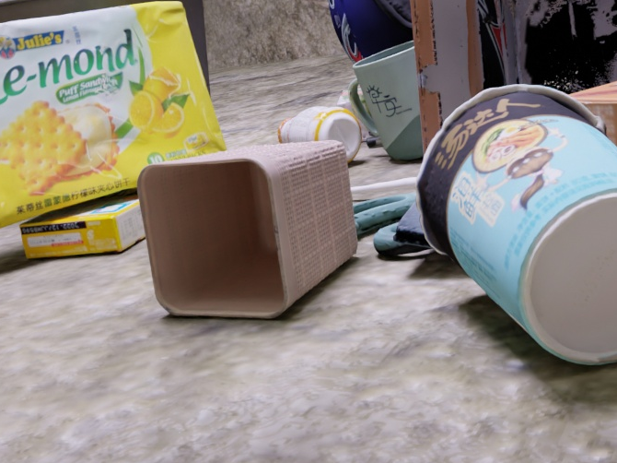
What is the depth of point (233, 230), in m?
0.473
